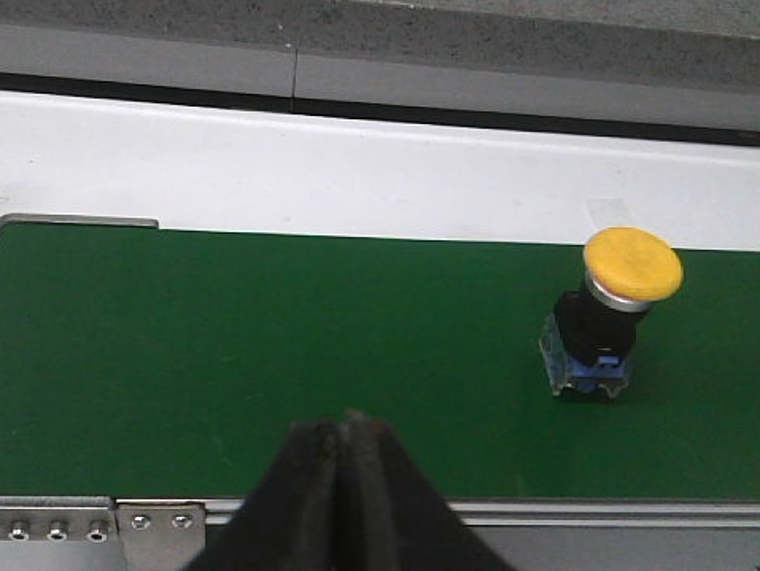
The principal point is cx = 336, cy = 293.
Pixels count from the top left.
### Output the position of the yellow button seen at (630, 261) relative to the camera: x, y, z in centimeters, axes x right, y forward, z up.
(11.7, 31.1, 1.3)

